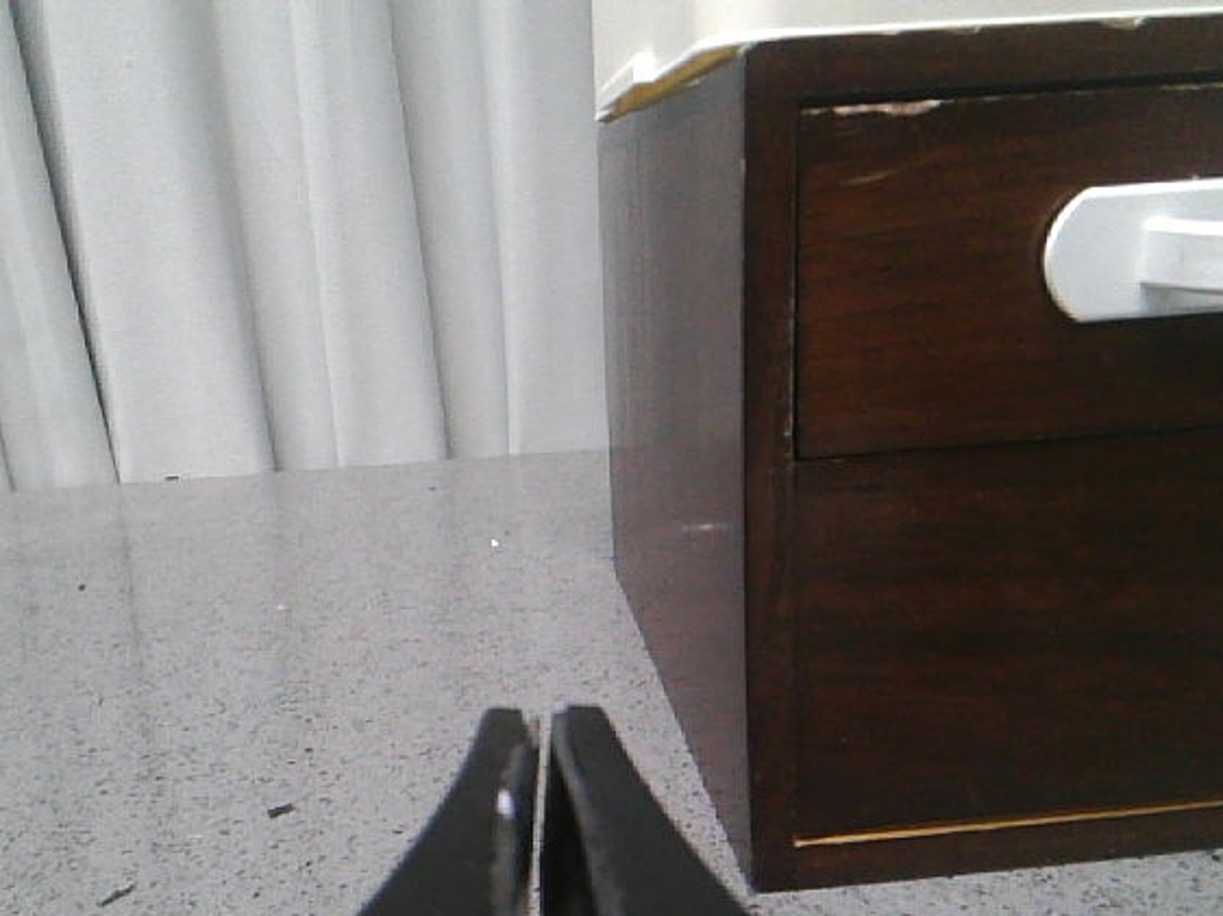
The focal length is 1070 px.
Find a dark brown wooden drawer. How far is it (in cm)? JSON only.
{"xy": [934, 338], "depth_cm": 25.0}
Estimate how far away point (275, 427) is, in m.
0.799
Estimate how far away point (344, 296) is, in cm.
75.6
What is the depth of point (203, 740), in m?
0.396
